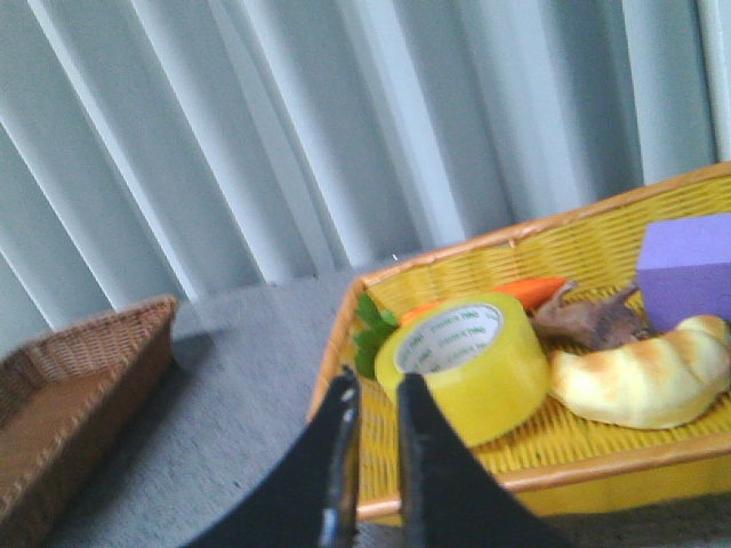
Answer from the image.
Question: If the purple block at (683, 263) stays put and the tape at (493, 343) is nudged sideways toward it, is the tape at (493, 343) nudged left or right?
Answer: right

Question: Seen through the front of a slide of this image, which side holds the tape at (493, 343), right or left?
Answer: right

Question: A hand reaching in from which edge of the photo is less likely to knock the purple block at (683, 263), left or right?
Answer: left

